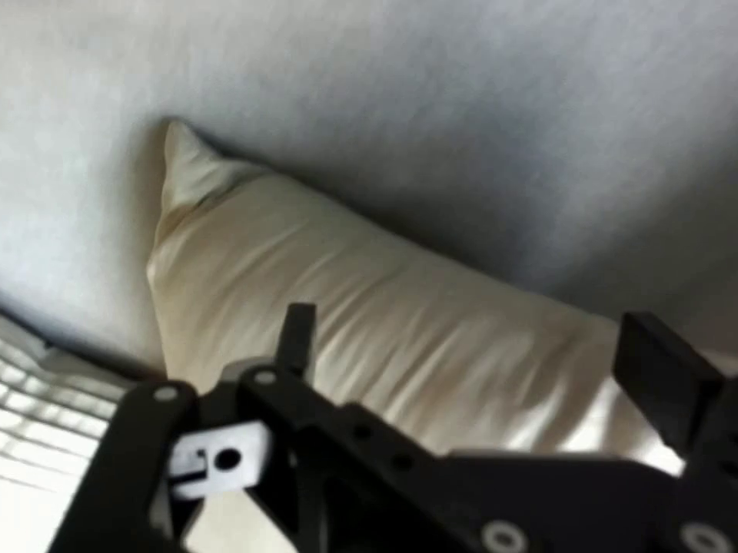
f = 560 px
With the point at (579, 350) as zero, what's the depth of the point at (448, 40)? 2.1 in
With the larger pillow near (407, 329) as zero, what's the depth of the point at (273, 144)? 3.5 in
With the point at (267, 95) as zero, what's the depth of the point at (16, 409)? 3.8 in
